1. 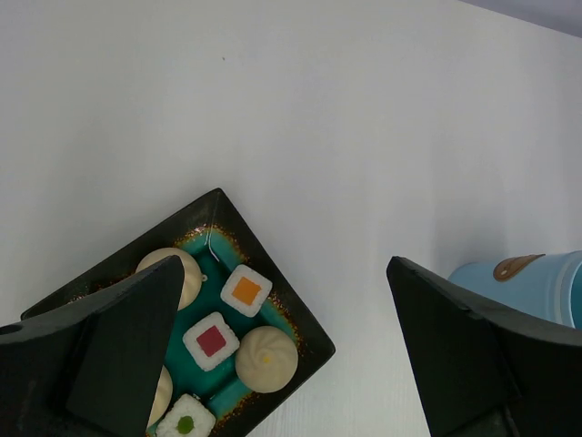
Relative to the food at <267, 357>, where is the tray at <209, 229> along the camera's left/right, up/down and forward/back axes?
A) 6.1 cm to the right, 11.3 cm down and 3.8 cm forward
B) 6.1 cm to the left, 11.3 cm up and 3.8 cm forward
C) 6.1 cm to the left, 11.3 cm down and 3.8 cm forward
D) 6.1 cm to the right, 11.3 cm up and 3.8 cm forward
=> B) 6.1 cm to the left, 11.3 cm up and 3.8 cm forward
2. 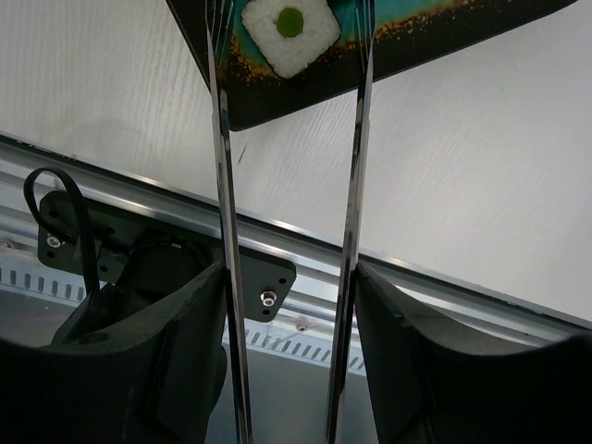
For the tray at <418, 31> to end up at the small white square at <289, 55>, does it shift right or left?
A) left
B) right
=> A) left
